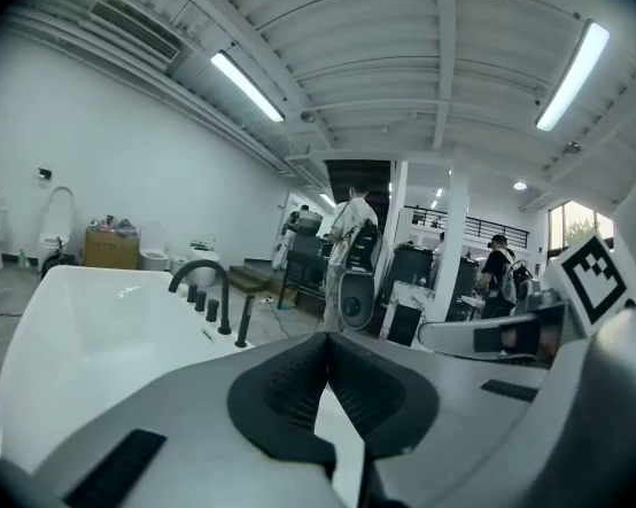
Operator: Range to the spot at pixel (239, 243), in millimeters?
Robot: 4376
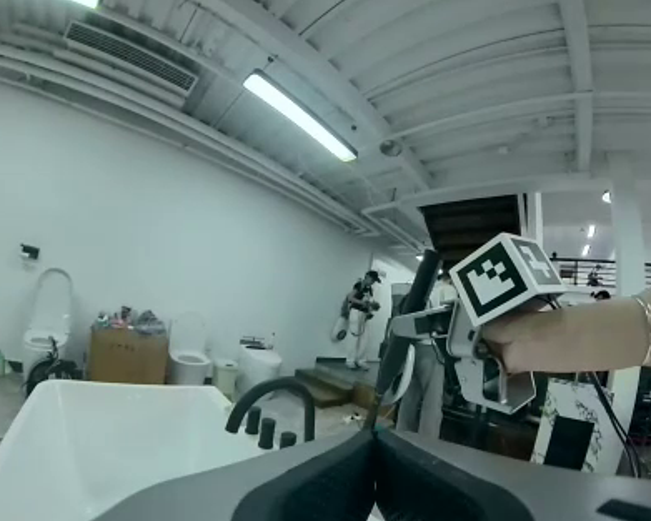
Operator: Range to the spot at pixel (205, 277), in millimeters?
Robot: 3460
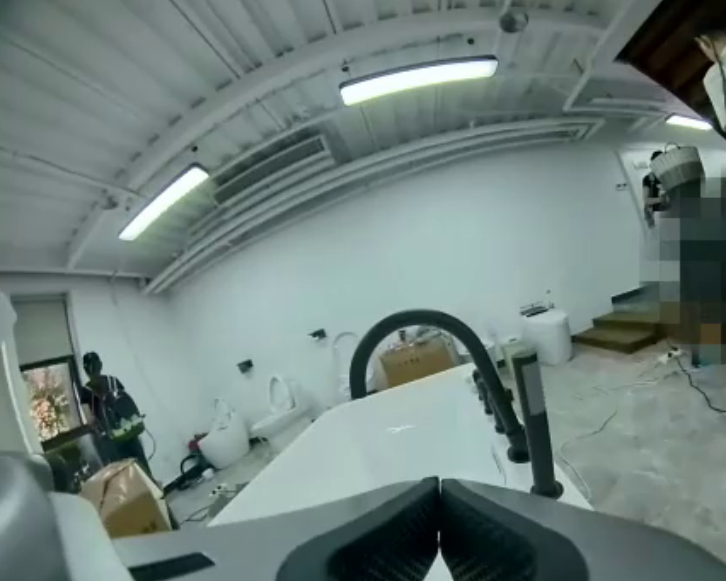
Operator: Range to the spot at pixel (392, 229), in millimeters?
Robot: 3738
